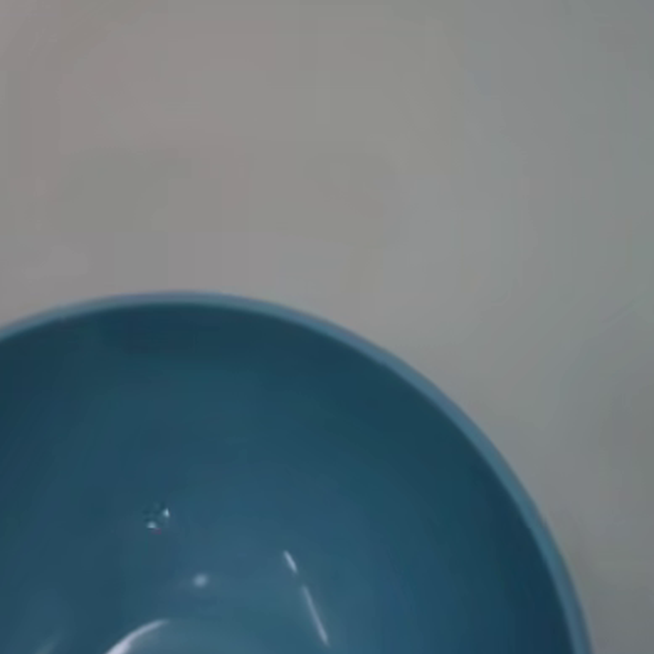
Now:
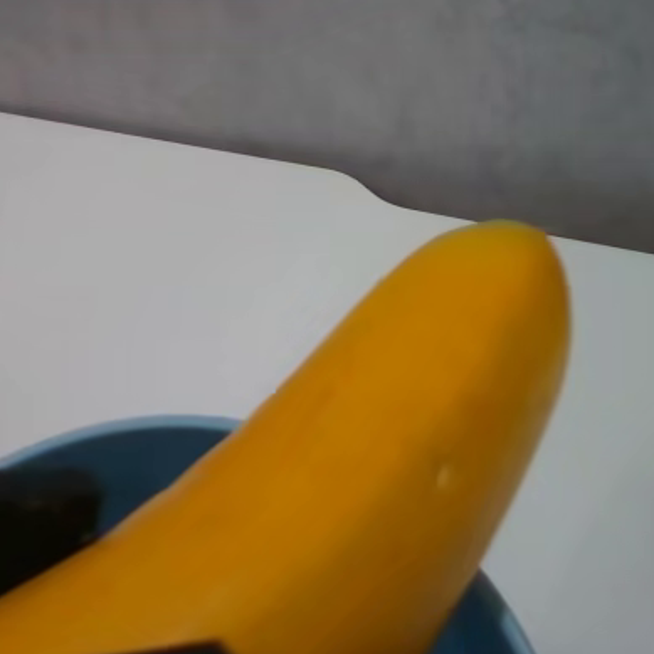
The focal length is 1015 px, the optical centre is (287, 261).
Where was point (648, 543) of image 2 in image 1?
[270, 134]
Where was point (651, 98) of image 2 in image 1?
out of view
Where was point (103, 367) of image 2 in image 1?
out of view
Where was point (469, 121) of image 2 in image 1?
out of view
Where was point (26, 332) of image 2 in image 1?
out of view
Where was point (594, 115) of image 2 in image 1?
out of view
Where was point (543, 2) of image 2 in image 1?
out of view
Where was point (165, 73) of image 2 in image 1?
out of view
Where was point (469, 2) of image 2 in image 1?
out of view
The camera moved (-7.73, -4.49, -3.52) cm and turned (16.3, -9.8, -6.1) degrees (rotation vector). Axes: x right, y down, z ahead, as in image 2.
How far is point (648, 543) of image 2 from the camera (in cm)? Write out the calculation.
Match in image 1: (270, 134)
Lens distortion: small
With the camera's turn undone = (270, 134) rotated by (-16.3, 9.8, 6.1) degrees = (444, 434)
Disparity in x = 444 - 648 = -204 px
Pixels from centre = 444 - 287 = 157 px
Depth = (focal length × move right - pixels from centre × move ahead) / disparity = (1015 × (-7.73) - 157 × (-3.52)) / (-204) = (-7845.95 - (-552.64)) / (-204) = -7293.31 / (-204) = 35.8 cm
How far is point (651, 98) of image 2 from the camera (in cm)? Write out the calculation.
Match in image 1: out of view, so can't triangulate
Depth ≈ 49.1 cm
